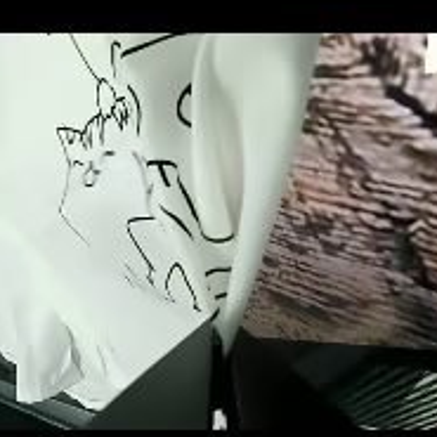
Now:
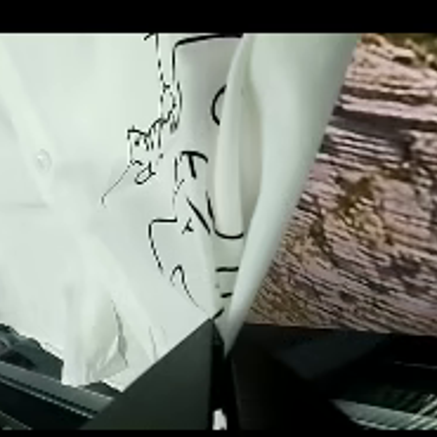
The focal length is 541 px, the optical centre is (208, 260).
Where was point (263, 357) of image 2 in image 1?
on the gripper
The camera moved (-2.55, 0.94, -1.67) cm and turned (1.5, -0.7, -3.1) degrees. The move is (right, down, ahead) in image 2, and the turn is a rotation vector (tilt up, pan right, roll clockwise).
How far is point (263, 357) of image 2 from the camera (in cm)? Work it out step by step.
In image 1: it moves with the camera, so can't triangulate
Depth by eye ≈ 16.2 cm
